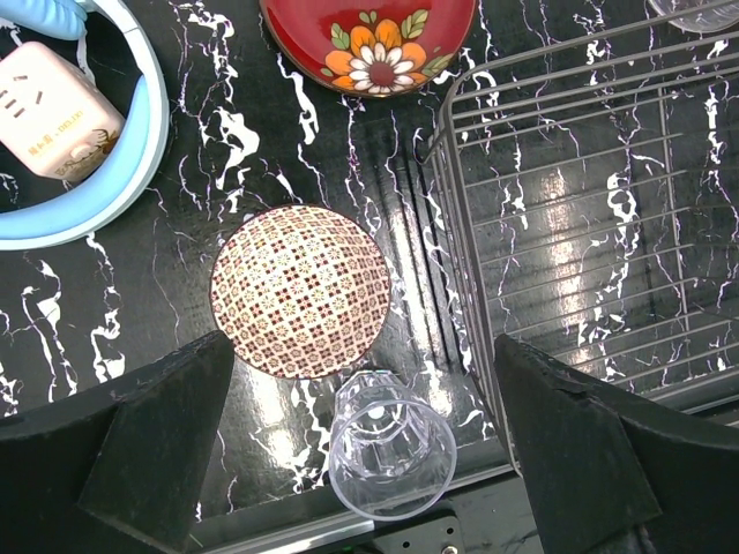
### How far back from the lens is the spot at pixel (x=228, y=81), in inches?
12.8 in

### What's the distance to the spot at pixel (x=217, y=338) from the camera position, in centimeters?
13.4 cm

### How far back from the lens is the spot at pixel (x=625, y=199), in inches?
15.1 in

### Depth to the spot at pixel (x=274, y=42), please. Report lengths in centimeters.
32.6 cm

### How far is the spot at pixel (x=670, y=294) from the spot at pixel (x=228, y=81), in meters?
0.414 m

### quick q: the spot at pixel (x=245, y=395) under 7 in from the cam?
no

